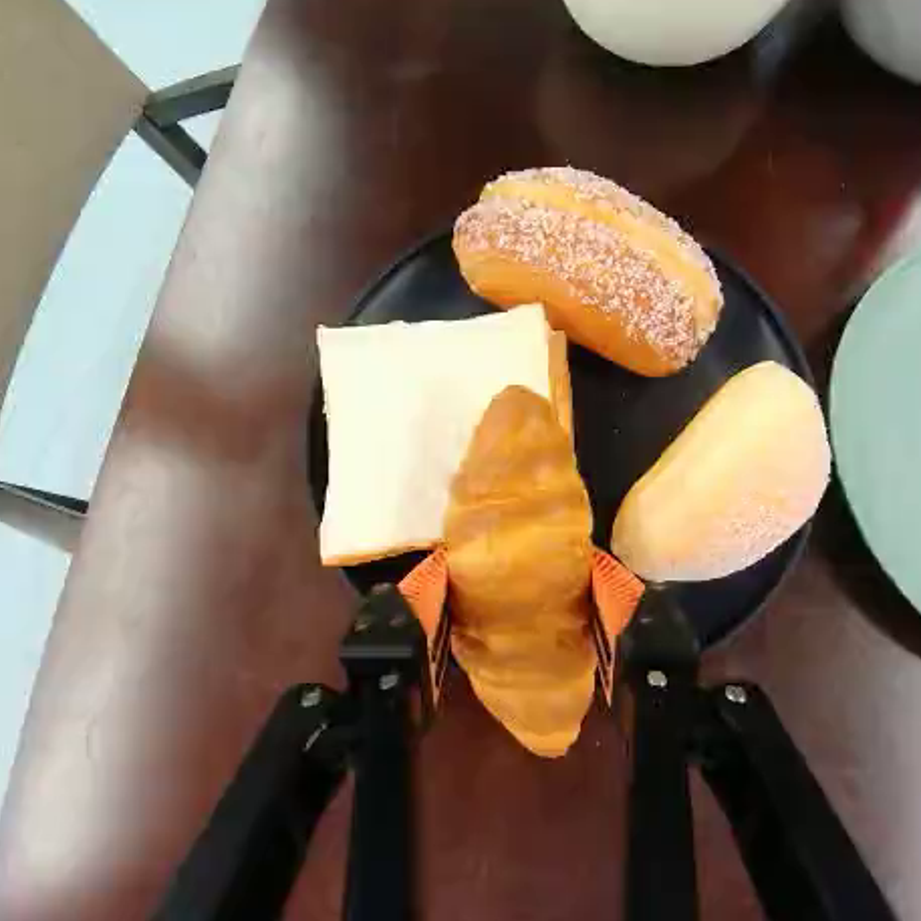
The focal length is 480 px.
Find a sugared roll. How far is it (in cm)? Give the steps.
Location: (565, 240)
Endpoints: (476, 205), (715, 322)
Apparent size = √((715 - 476)² + (322 - 205)²) = 266 px
Physical size ≈ 12.6 cm
Depth = focal length × physical size / apparent size = 480 × 12.6 / 266 = 22.7 cm
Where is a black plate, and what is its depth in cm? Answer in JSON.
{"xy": [631, 414], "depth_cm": 25.7}
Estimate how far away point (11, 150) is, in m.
0.41
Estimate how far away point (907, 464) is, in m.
0.24
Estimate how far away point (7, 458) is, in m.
1.08
